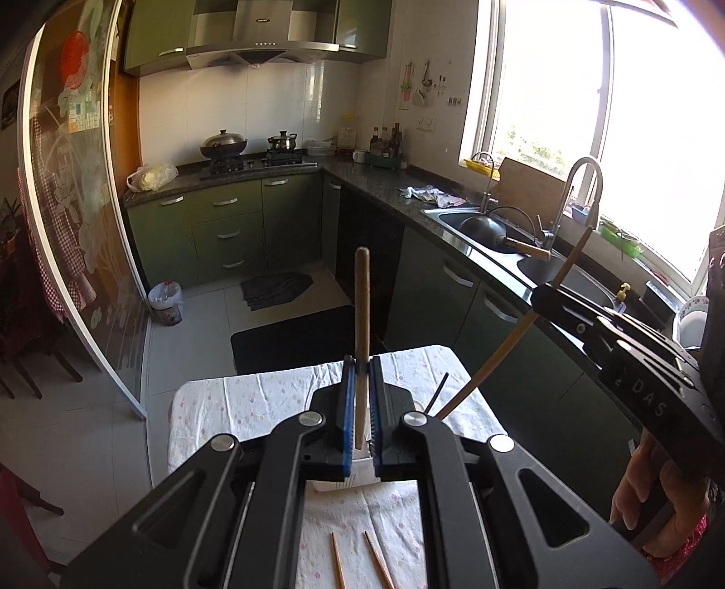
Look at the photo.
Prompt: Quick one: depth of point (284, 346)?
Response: 1.46 meters

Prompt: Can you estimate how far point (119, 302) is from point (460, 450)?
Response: 1.58 meters

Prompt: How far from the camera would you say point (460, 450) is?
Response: 0.06 meters

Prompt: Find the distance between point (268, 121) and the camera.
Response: 1.72 meters

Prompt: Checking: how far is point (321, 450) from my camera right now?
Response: 0.07 meters

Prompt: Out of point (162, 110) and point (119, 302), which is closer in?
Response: Point (119, 302)

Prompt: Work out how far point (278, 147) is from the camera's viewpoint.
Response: 1.63 meters

